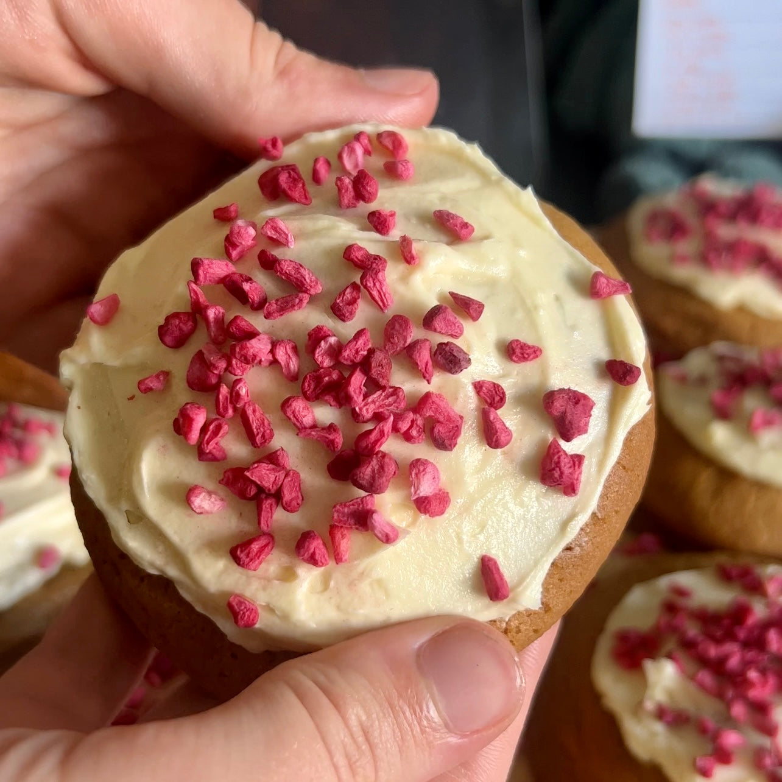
Operator: Could you tell me the width of the frosted cookie seen at (352, 408) in cm? Answer in JSON.
Robot: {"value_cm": 8.3}
